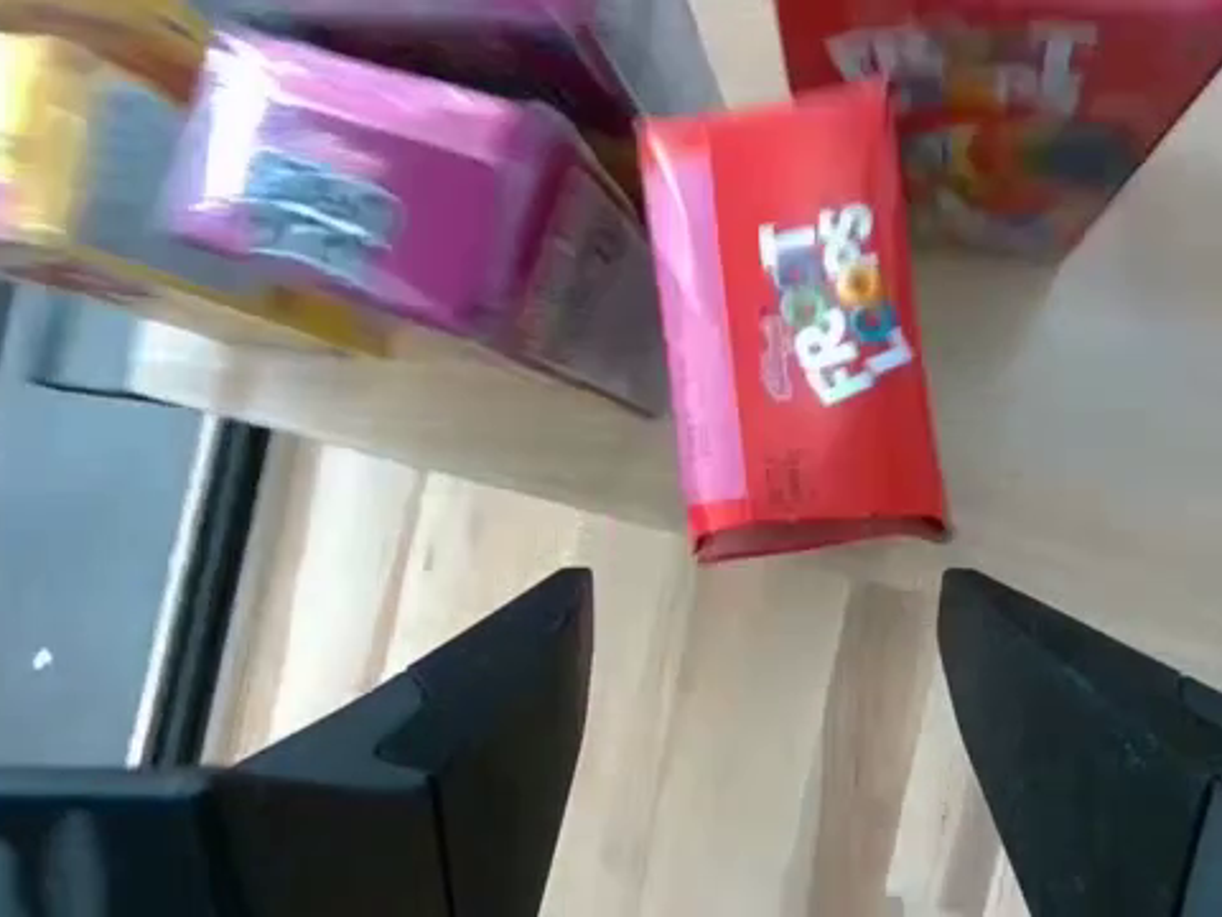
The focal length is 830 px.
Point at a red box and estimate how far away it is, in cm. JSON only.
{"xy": [798, 332], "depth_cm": 11.9}
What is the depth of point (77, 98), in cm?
15.7
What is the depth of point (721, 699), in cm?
39.7
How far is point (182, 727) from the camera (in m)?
0.45
